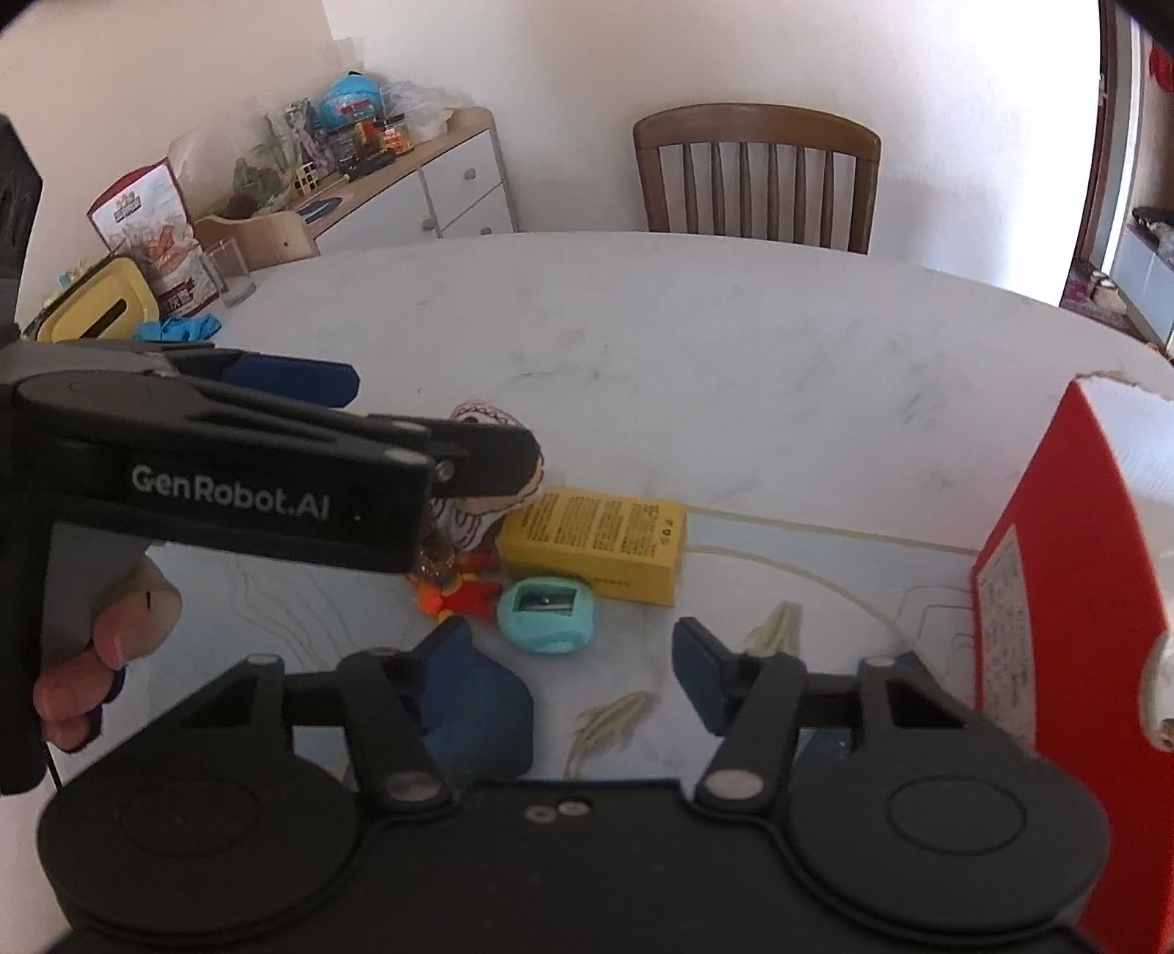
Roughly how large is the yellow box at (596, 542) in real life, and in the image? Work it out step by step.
True span ≈ 7.1 cm
Opposite edges: (502, 529), (680, 555)
Span in pixels = √((680 − 502)² + (555 − 529)²) = 180 px
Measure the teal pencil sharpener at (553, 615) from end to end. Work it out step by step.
True span ≈ 3.8 cm
Opposite edges: (496, 614), (593, 617)
Span in pixels = √((593 − 496)² + (617 − 614)²) = 97 px
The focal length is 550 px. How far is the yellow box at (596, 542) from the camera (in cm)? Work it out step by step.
Depth = focal length × true span / span in pixels = 550 × 7.1 / 180 = 21.7 cm
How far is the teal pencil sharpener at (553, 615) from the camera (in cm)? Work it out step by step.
Depth = focal length × true span / span in pixels = 550 × 3.8 / 97 = 21.5 cm
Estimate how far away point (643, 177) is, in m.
0.894
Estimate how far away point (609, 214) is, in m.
1.092
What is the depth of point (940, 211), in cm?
81.8
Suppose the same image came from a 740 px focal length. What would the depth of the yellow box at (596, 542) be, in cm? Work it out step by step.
Depth = focal length × true span / span in pixels = 740 × 7.1 / 180 = 29.2 cm
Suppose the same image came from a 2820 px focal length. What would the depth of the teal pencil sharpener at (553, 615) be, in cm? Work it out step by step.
Depth = focal length × true span / span in pixels = 2820 × 3.8 / 97 = 110.5 cm
